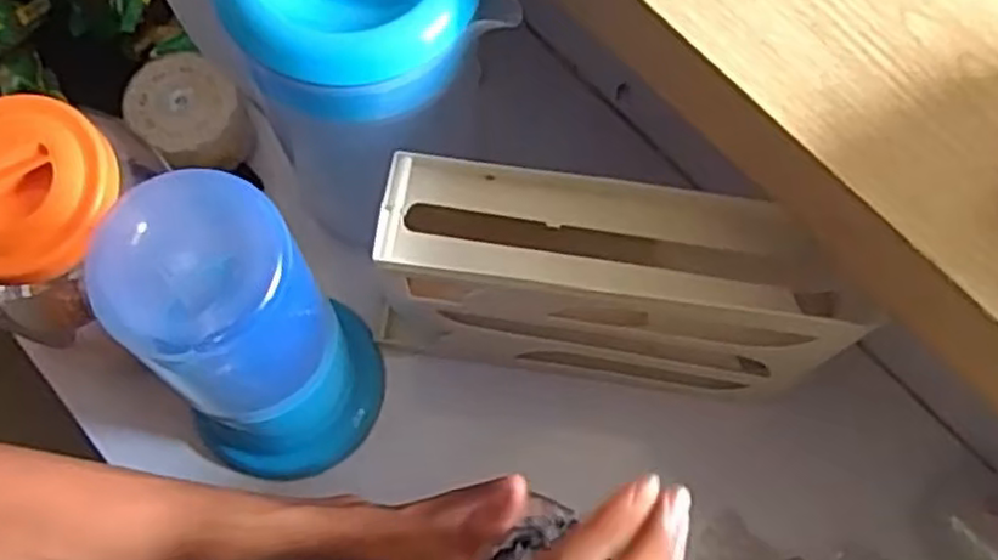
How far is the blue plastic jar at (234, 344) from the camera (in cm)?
55.2
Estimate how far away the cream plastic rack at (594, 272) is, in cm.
58.0
